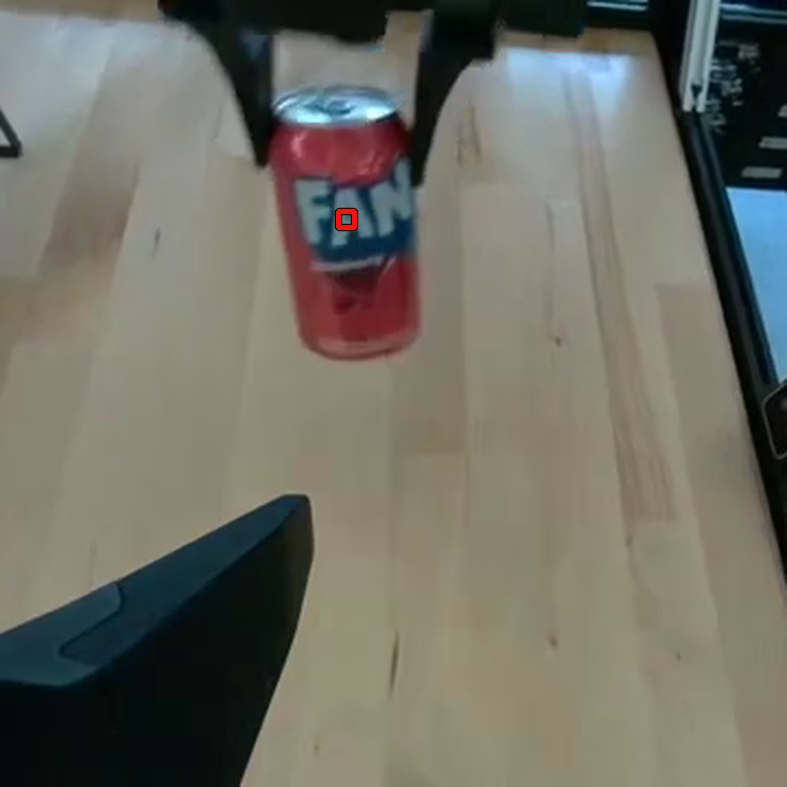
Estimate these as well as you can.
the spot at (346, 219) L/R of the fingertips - left
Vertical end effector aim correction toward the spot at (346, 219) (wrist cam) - up
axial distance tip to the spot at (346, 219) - 217 millimeters
